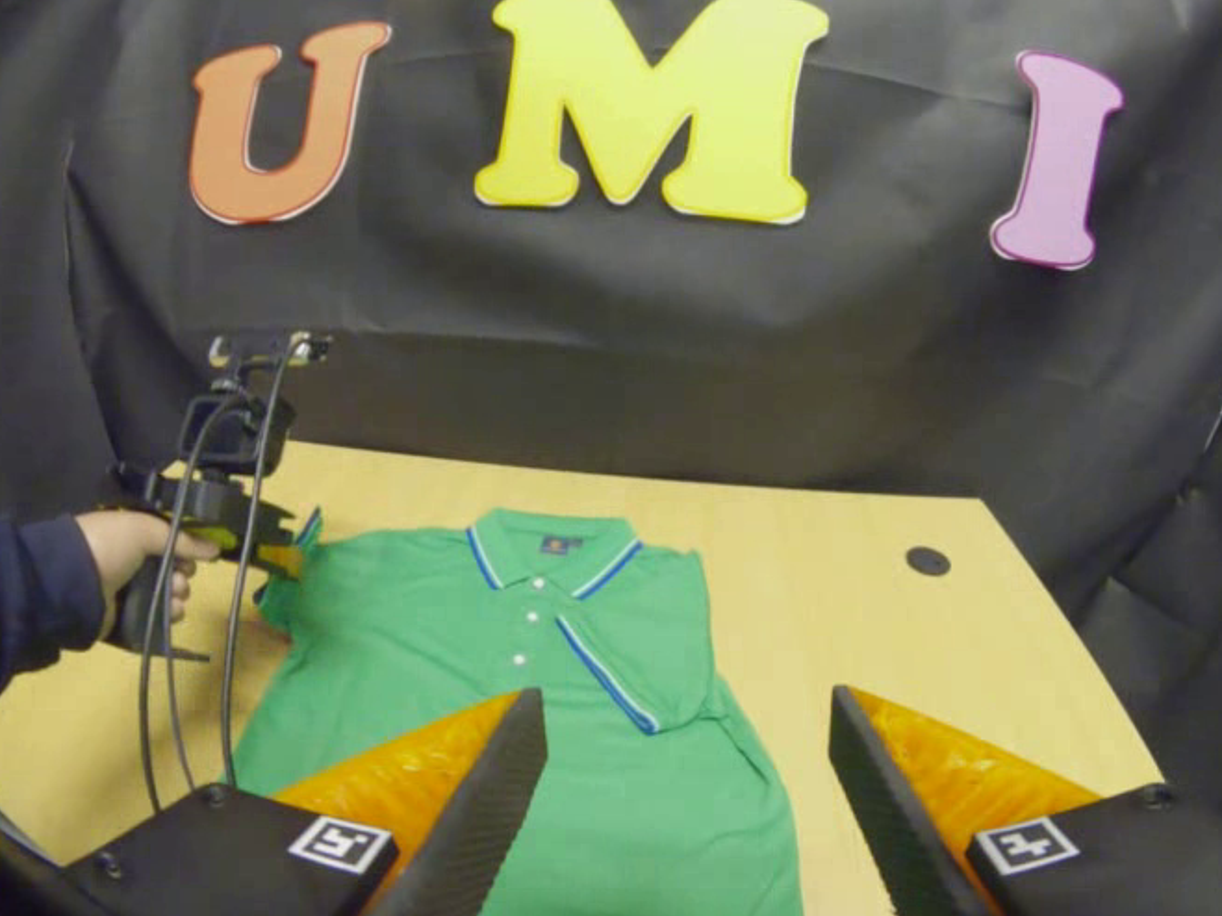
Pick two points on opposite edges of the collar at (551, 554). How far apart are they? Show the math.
True size: about 16.1 cm
Edges: (472, 548), (629, 560)
Size in the image = sqrt((629 - 472)^2 + (560 - 548)^2) = 157 px
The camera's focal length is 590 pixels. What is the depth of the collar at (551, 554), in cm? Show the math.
Depth = focal length * true size / size in the image = 590 * 16.1 / 157 = 60.5 cm
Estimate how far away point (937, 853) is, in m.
0.067
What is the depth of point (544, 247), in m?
0.604
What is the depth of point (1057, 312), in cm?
61.7
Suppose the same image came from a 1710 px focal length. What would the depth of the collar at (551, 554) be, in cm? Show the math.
Depth = focal length * true size / size in the image = 1710 * 16.1 / 157 = 175.4 cm
